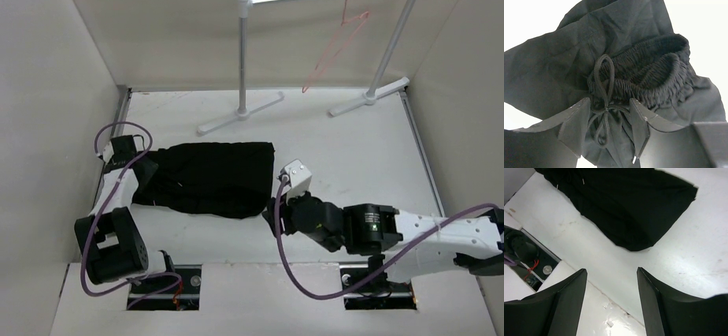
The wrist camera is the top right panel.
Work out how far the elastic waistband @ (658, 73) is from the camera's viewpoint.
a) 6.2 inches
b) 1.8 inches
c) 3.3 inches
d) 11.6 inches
a
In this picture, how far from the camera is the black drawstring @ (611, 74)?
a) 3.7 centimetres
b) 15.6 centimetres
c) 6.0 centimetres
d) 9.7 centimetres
b
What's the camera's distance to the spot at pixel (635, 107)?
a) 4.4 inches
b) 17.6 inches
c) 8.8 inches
a
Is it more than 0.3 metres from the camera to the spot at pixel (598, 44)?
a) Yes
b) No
b
